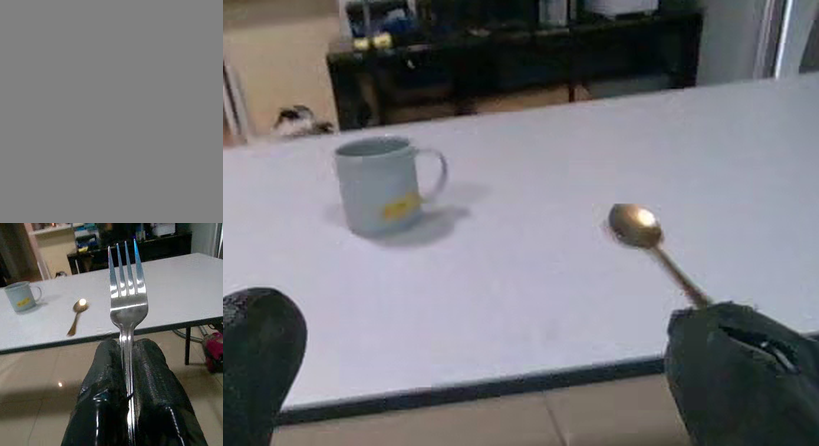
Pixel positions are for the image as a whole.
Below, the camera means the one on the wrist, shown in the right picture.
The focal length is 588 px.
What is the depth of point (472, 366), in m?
0.385
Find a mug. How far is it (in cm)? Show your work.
Location: (382, 183)
Edge pixels: (386, 136), (400, 229)
Span in pixels = √((400 - 386)² + (229 - 136)²) = 94 px
Actual span ≈ 9.6 cm
Depth = focal length · actual span / span in pixels = 588 · 9.6 / 94 = 60.1 cm
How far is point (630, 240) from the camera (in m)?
0.507
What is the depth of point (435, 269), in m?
0.506
